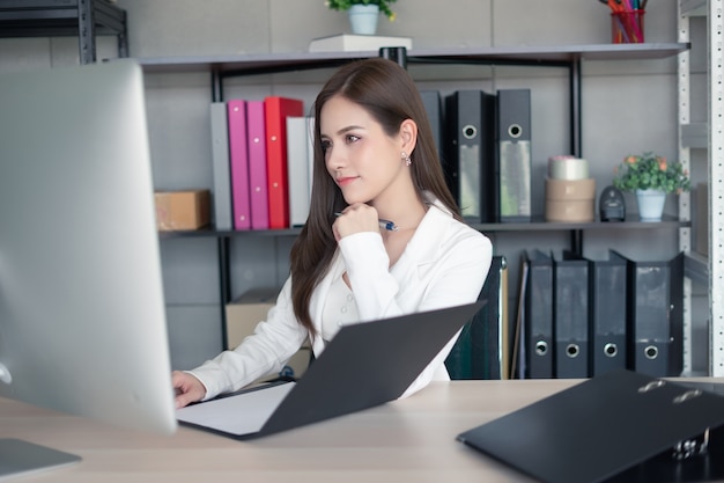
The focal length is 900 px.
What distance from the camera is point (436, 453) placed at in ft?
3.29

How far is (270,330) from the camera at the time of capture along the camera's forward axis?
172 centimetres

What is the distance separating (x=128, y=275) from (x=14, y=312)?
198 mm

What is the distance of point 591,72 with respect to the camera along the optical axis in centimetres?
279

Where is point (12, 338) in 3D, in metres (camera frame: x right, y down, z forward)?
(-0.37, 0.10, 0.96)

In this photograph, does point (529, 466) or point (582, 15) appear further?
point (582, 15)

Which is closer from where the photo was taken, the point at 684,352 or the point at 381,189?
the point at 381,189

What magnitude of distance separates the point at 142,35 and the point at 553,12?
1.28 metres

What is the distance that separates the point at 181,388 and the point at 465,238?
615 millimetres

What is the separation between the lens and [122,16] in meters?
2.77

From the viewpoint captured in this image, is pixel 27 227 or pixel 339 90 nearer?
pixel 27 227

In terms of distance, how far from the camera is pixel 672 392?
1062mm

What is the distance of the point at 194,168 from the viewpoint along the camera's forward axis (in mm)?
2904

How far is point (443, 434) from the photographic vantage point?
107 cm

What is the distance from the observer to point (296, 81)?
9.35 ft

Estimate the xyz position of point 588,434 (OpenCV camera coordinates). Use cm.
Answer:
(24, 21, 97)

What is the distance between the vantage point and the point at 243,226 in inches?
102

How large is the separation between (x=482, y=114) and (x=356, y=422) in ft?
5.03

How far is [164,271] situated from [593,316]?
139 centimetres

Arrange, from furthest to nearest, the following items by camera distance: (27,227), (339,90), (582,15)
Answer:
(582,15), (339,90), (27,227)

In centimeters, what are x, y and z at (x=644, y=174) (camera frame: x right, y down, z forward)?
(79, -19, 249)

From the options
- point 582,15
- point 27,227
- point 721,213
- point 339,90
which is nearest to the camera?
point 27,227

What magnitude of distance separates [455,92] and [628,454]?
1.80m
